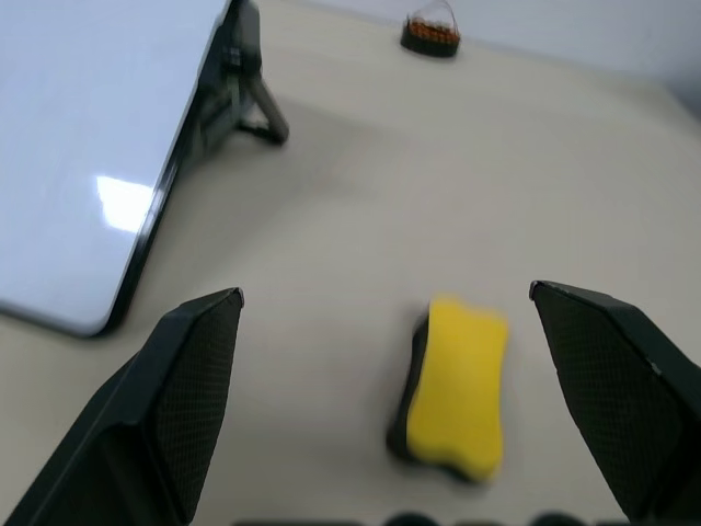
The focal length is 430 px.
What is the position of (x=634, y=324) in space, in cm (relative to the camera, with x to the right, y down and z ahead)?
(4.9, 1.1, 7.2)

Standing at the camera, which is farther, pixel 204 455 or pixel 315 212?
pixel 315 212

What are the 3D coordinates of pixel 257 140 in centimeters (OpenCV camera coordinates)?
(-5.9, -8.2, 29.2)

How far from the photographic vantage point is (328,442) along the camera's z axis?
15.7 cm

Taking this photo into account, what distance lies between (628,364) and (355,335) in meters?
0.135

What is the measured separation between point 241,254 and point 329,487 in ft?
0.381

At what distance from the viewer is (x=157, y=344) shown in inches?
2.74

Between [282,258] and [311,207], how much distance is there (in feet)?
0.152

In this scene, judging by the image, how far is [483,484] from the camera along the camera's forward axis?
0.155 m

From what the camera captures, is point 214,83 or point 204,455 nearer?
point 204,455

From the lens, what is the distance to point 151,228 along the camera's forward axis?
177mm

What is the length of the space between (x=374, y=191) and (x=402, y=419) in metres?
0.153

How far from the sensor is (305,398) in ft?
0.553

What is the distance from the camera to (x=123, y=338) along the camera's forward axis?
0.173m

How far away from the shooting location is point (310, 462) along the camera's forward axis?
150mm

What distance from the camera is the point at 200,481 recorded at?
7.6 cm

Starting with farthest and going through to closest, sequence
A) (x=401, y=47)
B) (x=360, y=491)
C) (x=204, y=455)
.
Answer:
1. (x=401, y=47)
2. (x=360, y=491)
3. (x=204, y=455)

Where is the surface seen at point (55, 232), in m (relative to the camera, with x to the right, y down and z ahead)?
(-0.117, -0.012, 0.173)

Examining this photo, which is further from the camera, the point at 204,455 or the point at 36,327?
the point at 36,327

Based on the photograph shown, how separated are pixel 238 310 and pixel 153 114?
0.129 m

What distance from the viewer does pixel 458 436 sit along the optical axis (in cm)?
15.5

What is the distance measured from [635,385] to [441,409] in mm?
102

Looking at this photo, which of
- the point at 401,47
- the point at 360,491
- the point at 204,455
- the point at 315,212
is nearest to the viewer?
the point at 204,455
